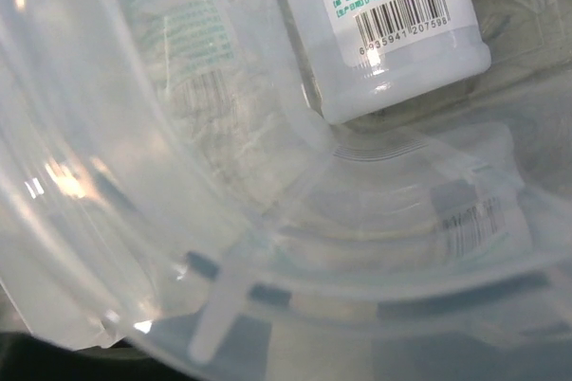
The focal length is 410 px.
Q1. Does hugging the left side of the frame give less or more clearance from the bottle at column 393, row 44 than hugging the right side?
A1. More

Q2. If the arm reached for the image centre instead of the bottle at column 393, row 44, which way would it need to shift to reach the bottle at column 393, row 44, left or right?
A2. Right

